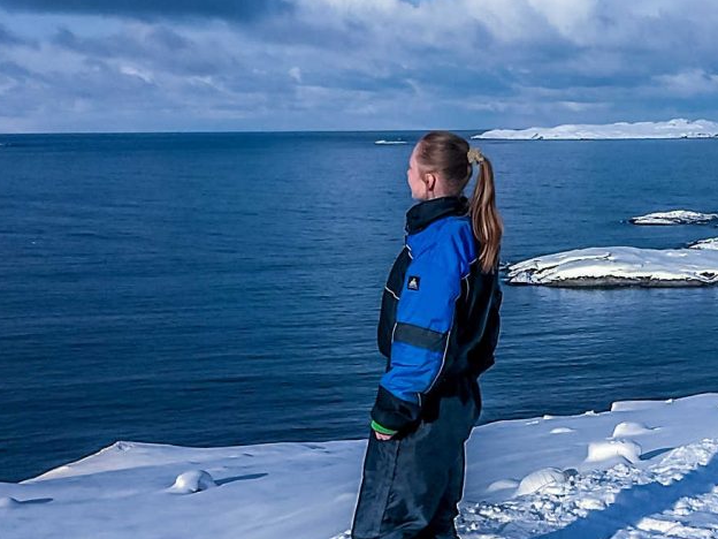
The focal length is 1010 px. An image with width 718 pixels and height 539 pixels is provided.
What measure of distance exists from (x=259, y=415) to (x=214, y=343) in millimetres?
8131

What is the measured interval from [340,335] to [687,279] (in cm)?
1706

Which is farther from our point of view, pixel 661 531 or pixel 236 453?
pixel 236 453

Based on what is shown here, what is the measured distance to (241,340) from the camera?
105ft

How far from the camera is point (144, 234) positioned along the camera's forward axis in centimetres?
6267

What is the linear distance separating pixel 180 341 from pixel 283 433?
11.0 metres

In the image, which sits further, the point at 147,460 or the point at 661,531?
the point at 147,460

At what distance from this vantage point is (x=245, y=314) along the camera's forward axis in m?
36.9

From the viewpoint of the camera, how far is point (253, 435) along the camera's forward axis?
22.1 metres

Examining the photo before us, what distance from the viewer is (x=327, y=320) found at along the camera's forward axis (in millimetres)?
35009

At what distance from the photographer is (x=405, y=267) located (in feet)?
13.1

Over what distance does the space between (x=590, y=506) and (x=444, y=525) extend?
235cm

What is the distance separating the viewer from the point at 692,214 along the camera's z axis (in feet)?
216

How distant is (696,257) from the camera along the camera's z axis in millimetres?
45012

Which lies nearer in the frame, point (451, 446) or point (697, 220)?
point (451, 446)

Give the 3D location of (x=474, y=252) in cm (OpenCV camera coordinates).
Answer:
(45, -6, 392)

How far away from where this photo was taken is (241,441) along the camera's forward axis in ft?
71.0

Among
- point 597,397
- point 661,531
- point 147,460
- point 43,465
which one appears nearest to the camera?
point 661,531

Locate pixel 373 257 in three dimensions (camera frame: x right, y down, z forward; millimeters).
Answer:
(735, -597, 50637)

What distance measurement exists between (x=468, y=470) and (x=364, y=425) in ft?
41.4

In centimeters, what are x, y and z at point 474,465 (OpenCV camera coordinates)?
(122, 207, 1063)

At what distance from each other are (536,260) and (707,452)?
37.5 m

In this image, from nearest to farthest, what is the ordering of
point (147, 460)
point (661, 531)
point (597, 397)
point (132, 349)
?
point (661, 531), point (147, 460), point (597, 397), point (132, 349)
